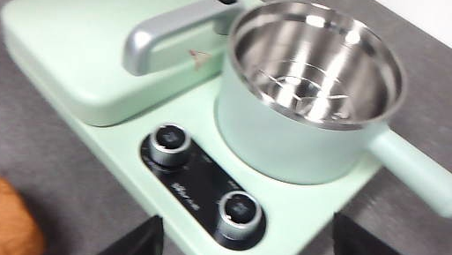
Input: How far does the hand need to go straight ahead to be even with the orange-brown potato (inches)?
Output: 5.4
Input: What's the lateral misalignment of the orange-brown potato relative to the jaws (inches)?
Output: left: 7.0
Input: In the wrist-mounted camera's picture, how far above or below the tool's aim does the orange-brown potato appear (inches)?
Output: down: 3.9
